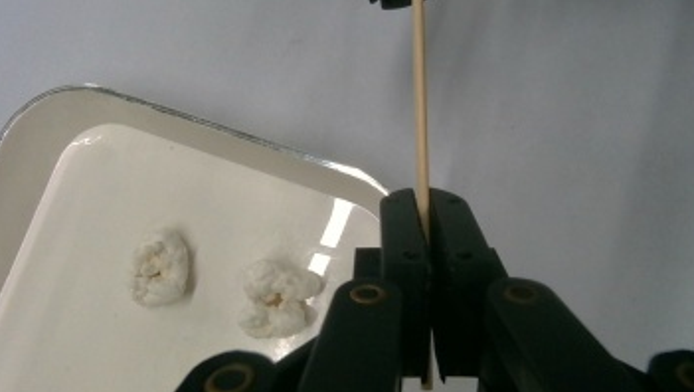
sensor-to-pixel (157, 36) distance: 6.7 in
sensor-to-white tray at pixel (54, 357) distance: 6.2 in
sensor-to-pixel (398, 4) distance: 4.8 in
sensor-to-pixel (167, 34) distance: 6.7 in
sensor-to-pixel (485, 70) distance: 5.8 in
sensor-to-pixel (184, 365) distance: 5.9 in
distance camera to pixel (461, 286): 2.8 in
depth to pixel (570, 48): 5.6 in
